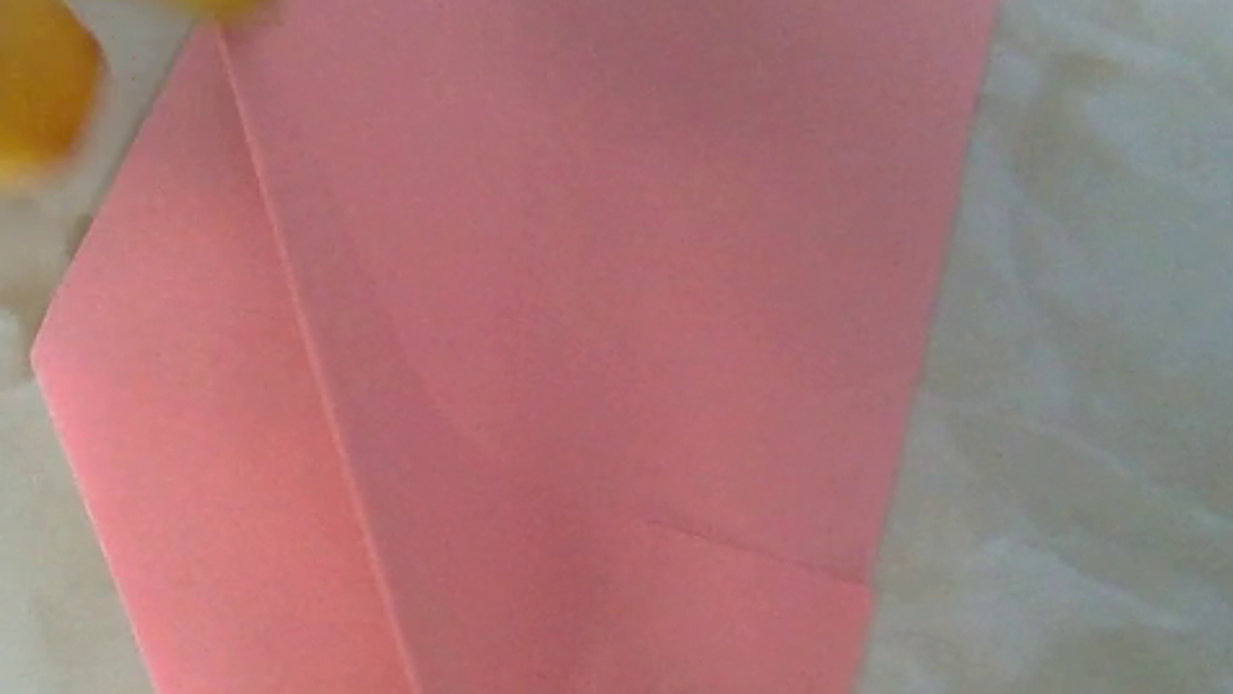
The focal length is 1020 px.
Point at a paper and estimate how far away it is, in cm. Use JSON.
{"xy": [480, 358], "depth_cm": 11.6}
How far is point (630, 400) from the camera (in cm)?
11.4
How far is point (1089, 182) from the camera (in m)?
0.12
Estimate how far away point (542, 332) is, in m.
0.12
